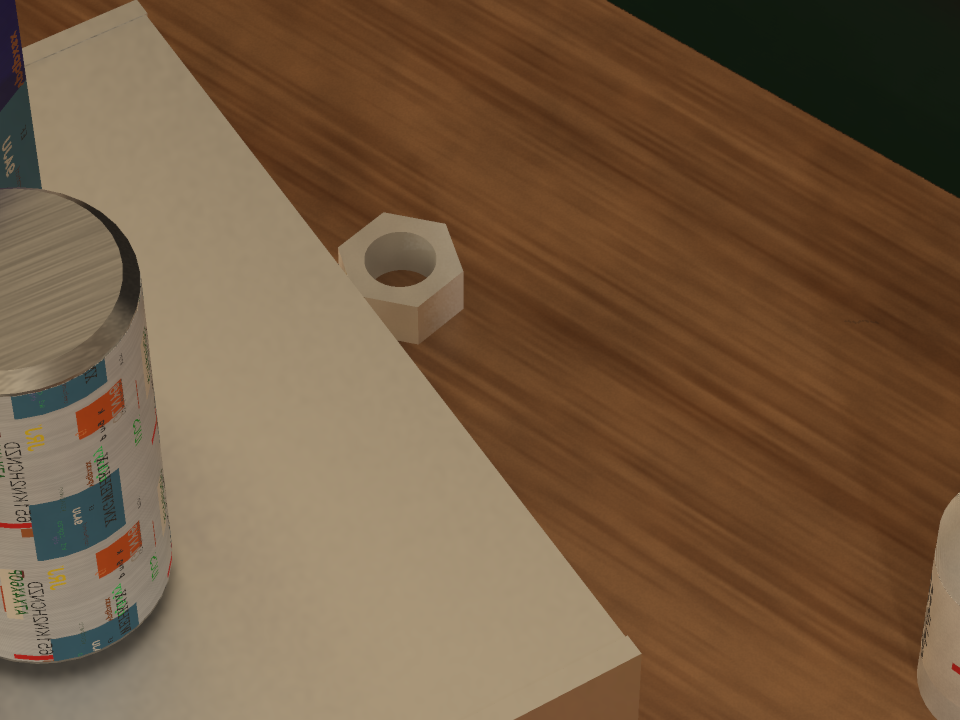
Quick one: depth of the point at 935,561? approx. 1151 mm
the depth at the nut at 409,253? approx. 1302 mm
Which of the point at 232,422 and the point at 633,613 is at the greater distance from the camera? the point at 633,613
Work out how far the point at 871,374 is from the camera's viewpoint. approx. 1279 mm
Let me know the depth of the point at 947,644. approx. 1160 mm
Which one is more in the foreground, the point at 718,5 or the point at 194,504? the point at 194,504
